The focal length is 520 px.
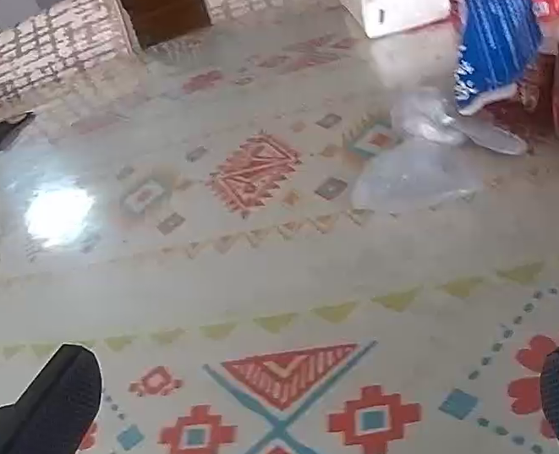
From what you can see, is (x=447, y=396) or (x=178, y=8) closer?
(x=447, y=396)

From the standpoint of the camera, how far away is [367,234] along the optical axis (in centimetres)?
28.7

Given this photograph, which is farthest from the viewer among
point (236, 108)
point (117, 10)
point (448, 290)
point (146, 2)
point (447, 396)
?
point (146, 2)

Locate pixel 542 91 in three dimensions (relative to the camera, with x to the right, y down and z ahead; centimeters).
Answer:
(16.4, -8.4, 28.7)

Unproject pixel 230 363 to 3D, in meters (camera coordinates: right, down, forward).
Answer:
(-0.025, 0.067, 0.248)

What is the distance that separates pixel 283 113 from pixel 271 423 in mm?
286

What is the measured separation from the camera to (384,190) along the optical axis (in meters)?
0.29

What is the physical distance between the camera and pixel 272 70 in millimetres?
521

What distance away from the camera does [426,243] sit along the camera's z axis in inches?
10.46

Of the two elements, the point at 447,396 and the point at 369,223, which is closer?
the point at 447,396

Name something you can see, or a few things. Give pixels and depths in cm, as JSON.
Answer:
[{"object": "blue wrapper", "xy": [495, 42], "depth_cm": 29.6}]

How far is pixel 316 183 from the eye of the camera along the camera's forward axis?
1.119ft

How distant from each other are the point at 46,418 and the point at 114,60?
2.618 ft

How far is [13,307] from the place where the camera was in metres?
0.35

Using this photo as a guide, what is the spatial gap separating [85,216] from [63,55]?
1.901 feet

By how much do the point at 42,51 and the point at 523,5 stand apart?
0.84 metres

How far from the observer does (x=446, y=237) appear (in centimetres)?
26.4

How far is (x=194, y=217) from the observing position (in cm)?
35.6
